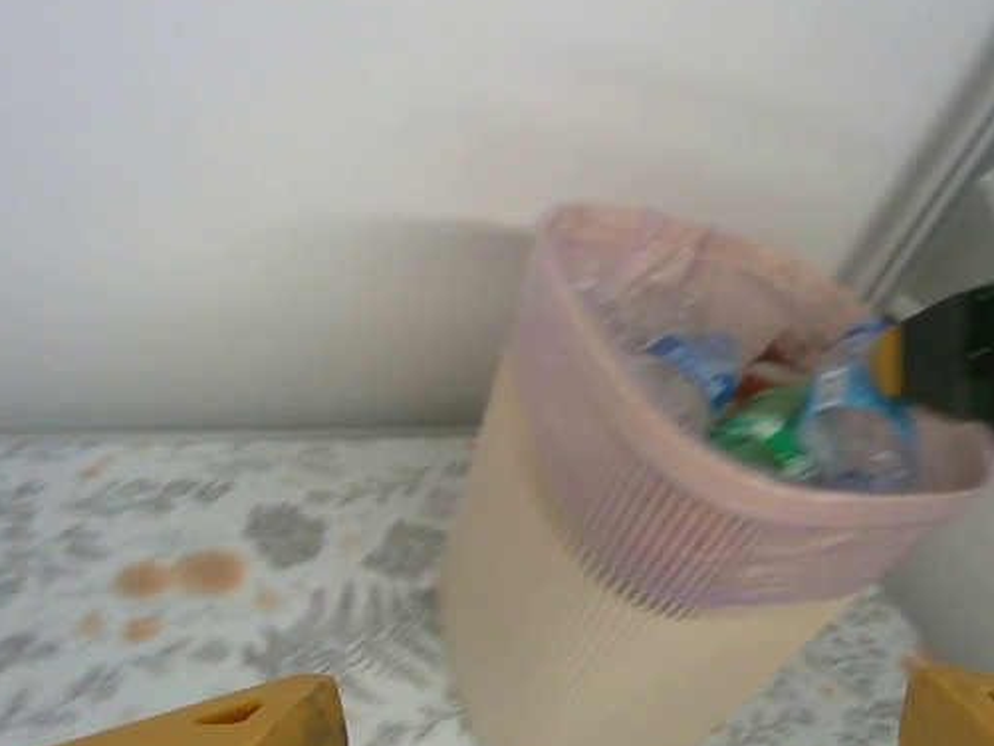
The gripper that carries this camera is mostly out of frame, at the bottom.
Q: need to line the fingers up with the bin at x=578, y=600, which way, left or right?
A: Left.
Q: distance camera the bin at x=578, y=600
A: ~40.4cm.
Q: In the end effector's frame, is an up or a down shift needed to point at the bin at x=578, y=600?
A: Down.
